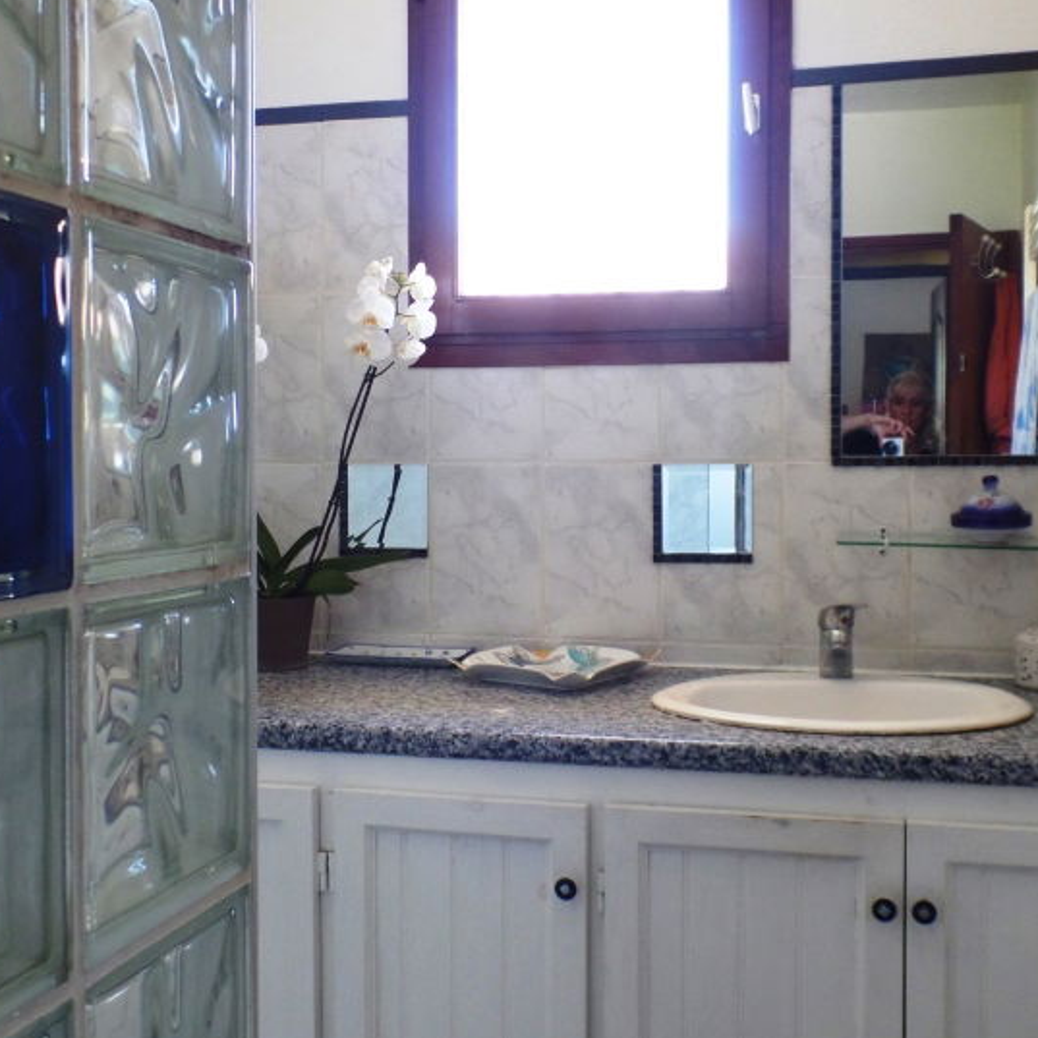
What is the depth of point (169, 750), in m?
0.731
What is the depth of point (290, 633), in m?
2.122
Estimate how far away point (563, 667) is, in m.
2.052
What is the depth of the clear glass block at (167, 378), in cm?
76.6
